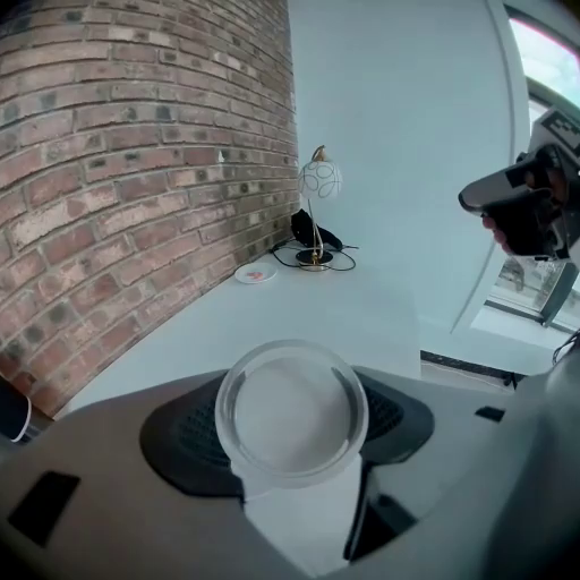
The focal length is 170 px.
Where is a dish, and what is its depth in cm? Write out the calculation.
Pixel: (254, 273)
Edge pixels: (235, 273), (275, 273)
Apparent span = 275 - 235 = 40 px
Real span ≈ 14.8 cm
Depth = focal length × real span / apparent span = 170 × 14.8 / 40 = 62.9 cm
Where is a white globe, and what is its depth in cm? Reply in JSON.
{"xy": [320, 179], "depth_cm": 41.1}
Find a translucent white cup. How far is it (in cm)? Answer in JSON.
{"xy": [290, 411], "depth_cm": 8.7}
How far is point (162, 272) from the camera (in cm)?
37.9
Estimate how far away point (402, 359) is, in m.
0.295
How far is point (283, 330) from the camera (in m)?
0.384
